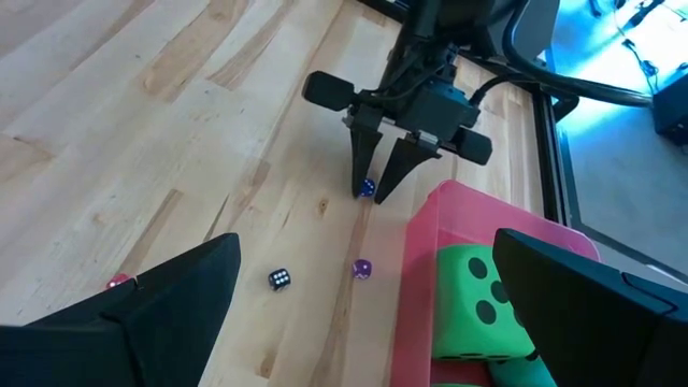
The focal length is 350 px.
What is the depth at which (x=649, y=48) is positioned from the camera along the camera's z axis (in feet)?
12.037

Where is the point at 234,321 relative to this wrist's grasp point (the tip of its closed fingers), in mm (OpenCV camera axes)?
(-91, 78, 154)

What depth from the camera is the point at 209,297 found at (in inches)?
3.42

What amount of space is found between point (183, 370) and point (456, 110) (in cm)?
24.9

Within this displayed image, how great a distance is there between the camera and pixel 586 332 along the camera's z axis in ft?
0.240

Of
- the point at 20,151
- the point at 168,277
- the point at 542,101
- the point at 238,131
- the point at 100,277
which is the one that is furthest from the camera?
the point at 542,101

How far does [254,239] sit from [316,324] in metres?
0.087

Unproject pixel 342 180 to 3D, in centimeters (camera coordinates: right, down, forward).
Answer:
(0.1, -1.4, 36.2)

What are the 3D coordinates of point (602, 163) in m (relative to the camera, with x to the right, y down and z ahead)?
(1.712, -0.193, 2.281)

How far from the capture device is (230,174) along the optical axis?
0.321m

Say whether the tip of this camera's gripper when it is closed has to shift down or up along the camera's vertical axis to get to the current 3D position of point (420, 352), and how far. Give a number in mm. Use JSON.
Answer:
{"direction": "down", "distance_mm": 94}

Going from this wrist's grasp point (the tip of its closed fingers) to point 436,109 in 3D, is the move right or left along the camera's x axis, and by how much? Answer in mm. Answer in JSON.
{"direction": "right", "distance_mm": 63}

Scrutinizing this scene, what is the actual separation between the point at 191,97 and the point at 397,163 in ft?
0.698

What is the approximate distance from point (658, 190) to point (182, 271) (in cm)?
318.6

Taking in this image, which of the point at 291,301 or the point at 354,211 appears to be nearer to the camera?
the point at 291,301

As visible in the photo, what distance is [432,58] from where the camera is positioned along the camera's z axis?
281 mm

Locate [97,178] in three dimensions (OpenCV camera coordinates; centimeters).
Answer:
(-19.4, -1.1, 27.7)

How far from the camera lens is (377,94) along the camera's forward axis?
1.021 ft

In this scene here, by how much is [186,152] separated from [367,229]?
18.2cm

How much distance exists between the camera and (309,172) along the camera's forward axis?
35.3 centimetres

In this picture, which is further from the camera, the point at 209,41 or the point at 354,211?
the point at 209,41

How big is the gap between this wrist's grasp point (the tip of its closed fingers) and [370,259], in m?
0.225

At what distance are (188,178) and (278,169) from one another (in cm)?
8.2

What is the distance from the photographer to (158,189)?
290 mm

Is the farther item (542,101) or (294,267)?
(542,101)

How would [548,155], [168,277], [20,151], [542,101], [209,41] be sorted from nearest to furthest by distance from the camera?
[168,277]
[20,151]
[209,41]
[548,155]
[542,101]

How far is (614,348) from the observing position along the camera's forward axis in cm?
6.7
